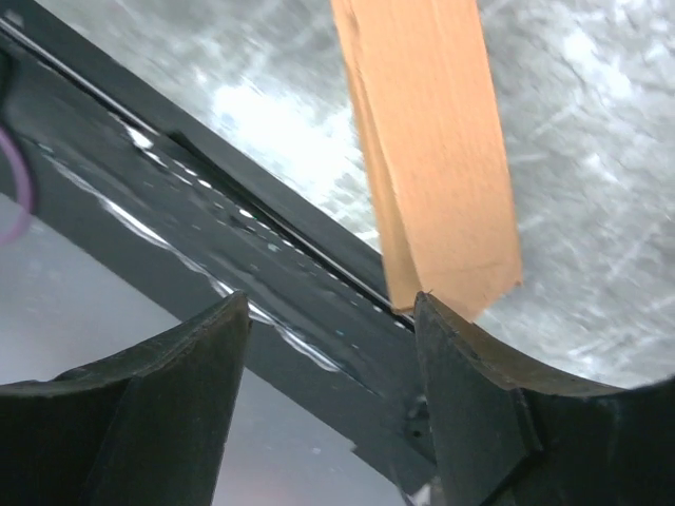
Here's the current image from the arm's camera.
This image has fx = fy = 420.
fingertips to the cardboard box located at <416, 55> along approach axis (mm) = 90
the cardboard box located at <416, 55> horizontal offset from tool tip (mm; count left as positive) = -34
